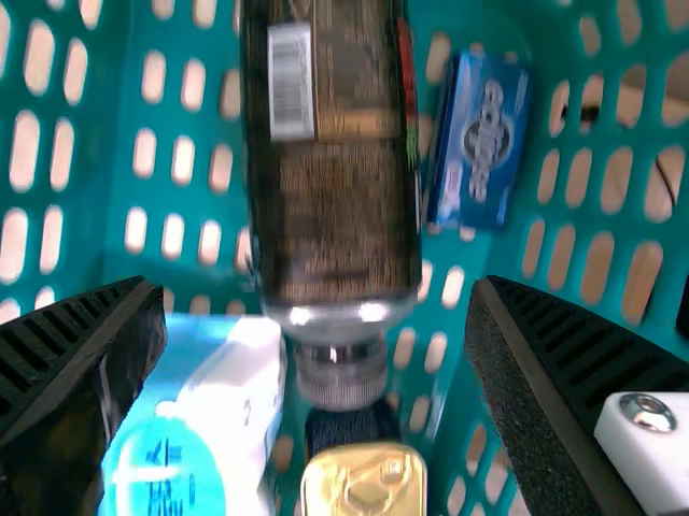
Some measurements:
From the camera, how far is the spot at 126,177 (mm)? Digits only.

197

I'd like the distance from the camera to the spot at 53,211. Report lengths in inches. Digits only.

6.4

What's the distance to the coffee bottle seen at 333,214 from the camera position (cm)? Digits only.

14.2

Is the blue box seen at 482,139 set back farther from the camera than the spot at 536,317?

Yes

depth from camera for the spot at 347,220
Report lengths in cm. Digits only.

14.2

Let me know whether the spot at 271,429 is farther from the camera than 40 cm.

No

